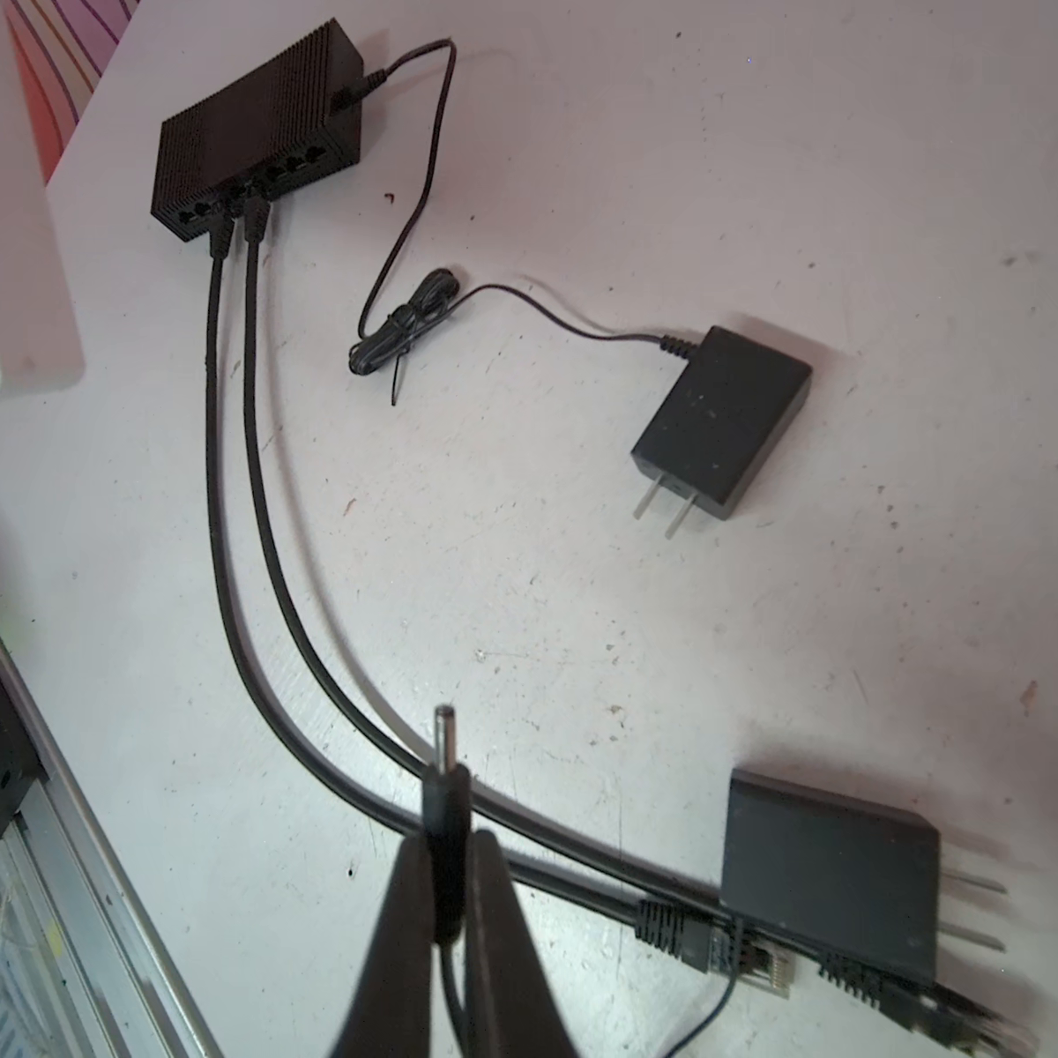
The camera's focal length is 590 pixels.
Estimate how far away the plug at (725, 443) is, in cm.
18.0
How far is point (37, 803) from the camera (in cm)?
35.0
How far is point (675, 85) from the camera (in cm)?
25.1
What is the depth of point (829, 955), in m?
0.165
